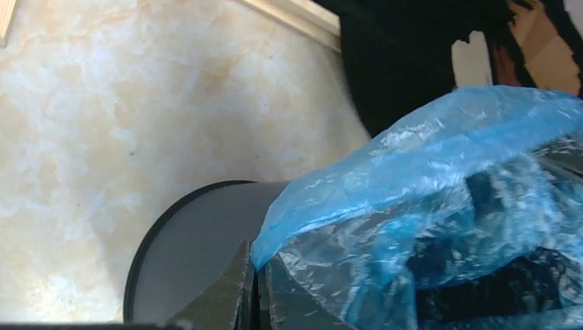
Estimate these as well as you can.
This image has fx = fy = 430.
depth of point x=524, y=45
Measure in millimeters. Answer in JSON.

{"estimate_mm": 528}

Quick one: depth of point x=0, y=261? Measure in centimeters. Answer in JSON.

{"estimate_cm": 30.6}

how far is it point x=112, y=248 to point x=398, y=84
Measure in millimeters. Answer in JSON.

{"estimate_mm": 364}

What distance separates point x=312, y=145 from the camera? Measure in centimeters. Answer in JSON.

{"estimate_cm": 49.3}

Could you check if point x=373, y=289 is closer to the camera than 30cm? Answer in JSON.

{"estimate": true}

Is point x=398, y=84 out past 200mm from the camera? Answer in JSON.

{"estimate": true}

